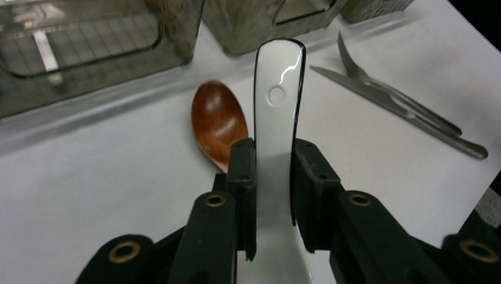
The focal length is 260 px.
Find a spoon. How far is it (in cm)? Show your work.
Pixel: (218, 118)
Edge pixels: (196, 137), (242, 113)
Size in pixels = sqrt((242 - 196)^2 + (137 - 113)^2) = 52 px
Physical size: about 4.0 cm
Depth = focal length * physical size / size in pixels = 260 * 4.0 / 52 = 20.0 cm
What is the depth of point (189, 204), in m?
0.17
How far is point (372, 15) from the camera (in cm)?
33.2
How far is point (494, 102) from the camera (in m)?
0.36
